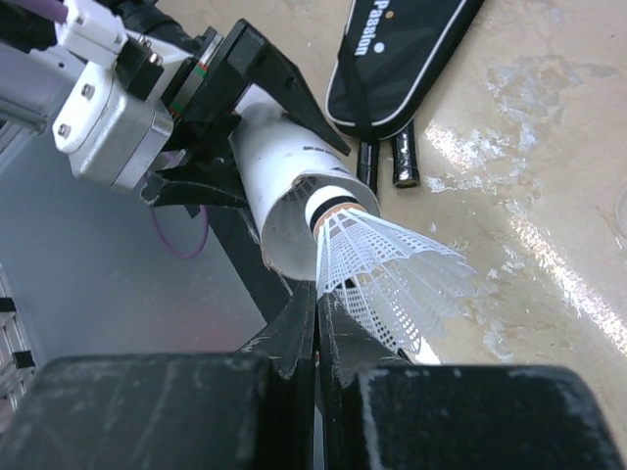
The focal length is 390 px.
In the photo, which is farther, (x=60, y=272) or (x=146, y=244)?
(x=60, y=272)

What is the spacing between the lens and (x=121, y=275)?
0.572 m

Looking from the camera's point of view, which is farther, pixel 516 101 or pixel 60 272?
pixel 60 272

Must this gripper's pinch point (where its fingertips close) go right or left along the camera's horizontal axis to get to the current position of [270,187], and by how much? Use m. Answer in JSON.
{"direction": "left", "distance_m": 0.024}

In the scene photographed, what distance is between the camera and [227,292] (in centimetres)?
49.9

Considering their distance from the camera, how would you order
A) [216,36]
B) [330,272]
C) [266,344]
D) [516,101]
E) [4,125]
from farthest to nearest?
[4,125] > [516,101] > [216,36] > [330,272] > [266,344]

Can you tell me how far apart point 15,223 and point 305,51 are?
60.5 centimetres

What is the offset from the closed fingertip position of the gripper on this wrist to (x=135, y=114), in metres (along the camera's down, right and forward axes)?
(-0.068, -0.072, 0.002)

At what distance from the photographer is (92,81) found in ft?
0.500

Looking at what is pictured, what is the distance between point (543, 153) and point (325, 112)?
25.0 centimetres

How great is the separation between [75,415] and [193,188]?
224 millimetres

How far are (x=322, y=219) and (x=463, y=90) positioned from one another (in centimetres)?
33.9

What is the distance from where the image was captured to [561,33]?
1.286 ft

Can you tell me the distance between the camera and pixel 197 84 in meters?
0.199

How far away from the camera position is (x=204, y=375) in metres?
0.033

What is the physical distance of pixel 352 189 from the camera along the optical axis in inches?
7.83

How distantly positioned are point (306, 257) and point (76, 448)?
0.187 m

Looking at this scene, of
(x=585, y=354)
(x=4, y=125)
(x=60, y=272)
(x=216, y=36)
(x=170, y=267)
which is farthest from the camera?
(x=4, y=125)

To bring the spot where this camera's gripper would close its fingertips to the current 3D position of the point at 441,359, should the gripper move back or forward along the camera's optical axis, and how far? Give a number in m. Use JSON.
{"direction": "back", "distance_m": 0.116}

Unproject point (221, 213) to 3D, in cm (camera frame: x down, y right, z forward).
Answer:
(-3.6, -13.3, 51.8)

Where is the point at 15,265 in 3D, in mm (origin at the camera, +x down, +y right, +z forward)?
(44, -542, 674)

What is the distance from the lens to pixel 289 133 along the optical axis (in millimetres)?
236

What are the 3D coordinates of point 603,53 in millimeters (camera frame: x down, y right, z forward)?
(-185, 279, 375)

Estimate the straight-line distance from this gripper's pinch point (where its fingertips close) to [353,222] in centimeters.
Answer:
3.0

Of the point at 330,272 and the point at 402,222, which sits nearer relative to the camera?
the point at 330,272

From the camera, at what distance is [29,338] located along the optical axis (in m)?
0.637
